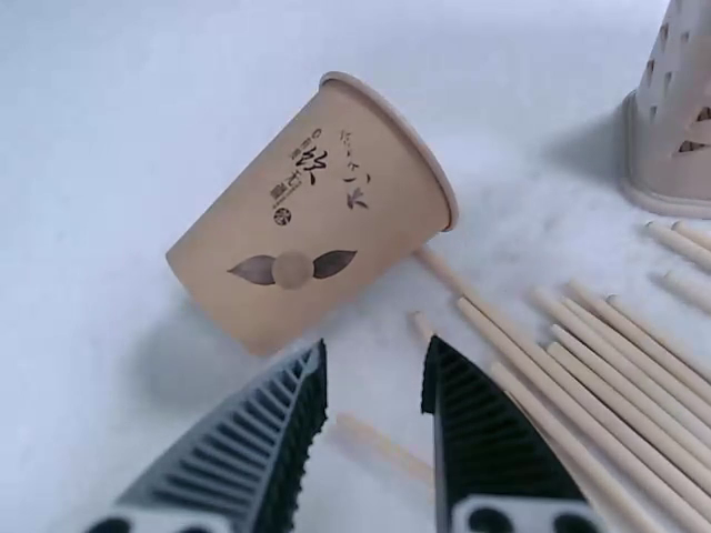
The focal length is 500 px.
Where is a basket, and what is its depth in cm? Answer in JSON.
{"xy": [672, 122], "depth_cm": 15.3}
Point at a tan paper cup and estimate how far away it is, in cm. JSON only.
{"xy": [311, 212], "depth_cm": 14.1}
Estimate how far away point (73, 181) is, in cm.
23.0
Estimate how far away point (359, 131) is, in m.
0.14
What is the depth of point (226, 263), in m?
0.14
